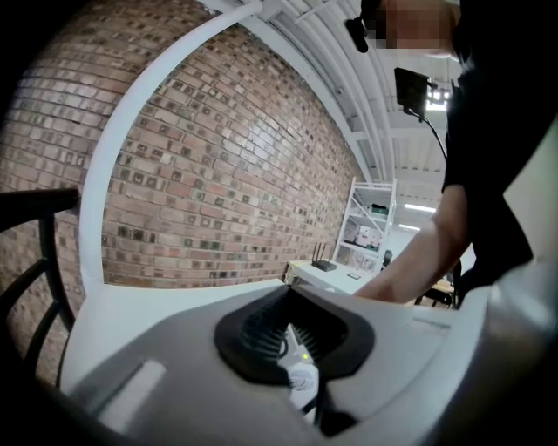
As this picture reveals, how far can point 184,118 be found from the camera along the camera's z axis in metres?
0.438

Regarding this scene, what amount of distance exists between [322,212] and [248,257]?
0.909m

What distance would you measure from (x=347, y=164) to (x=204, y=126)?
1774 mm

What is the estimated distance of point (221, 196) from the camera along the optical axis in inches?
25.85

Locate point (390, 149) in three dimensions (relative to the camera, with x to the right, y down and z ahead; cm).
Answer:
(163.5, -108.4, 148.4)

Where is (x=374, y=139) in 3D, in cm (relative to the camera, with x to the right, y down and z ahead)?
(137.9, -121.0, 151.3)

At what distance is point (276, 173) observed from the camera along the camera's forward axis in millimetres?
875

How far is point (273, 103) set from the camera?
72.5cm

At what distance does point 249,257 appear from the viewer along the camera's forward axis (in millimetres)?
845

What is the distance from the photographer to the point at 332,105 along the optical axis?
1.117m

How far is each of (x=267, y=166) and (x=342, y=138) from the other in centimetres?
131.5

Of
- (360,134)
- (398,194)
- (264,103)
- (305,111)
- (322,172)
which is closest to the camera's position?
(264,103)

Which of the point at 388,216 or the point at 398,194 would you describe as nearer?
the point at 388,216

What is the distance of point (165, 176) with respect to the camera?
45.4cm

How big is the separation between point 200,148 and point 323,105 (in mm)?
1334

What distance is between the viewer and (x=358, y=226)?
7.186ft

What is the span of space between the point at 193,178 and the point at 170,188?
11.6cm

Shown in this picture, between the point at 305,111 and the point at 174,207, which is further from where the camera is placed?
the point at 305,111

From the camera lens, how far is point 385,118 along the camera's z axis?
1092 mm

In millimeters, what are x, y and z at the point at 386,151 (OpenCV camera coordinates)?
(1832, -1224, 1754)

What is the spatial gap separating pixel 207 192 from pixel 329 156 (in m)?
1.256

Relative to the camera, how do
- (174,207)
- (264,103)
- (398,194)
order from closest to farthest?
(174,207)
(264,103)
(398,194)

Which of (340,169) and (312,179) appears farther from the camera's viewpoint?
(340,169)
